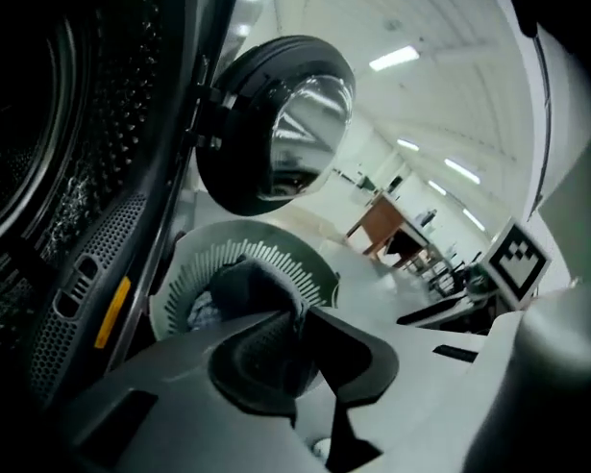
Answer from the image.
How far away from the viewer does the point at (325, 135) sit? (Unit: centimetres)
About 31.0 cm.
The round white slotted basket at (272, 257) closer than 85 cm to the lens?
Yes
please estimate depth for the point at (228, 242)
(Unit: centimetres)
It's roughly 32.2 cm from the lens.
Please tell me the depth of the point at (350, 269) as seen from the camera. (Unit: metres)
Around 0.906 m.
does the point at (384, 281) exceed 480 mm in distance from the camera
Yes
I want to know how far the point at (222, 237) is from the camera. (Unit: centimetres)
I'd estimate 29.8 cm.
